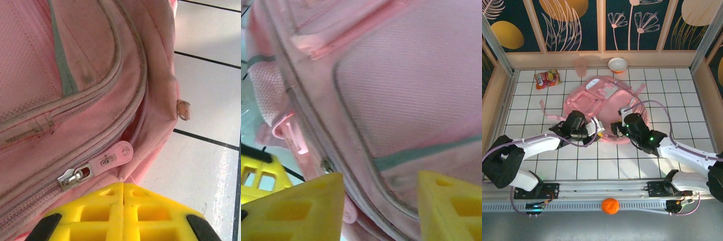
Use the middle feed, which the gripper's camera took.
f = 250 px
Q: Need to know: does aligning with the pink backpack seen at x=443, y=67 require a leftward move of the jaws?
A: No.
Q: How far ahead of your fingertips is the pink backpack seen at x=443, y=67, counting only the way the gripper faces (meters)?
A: The axial distance from the jaws to the pink backpack seen at x=443, y=67 is 0.089 meters.
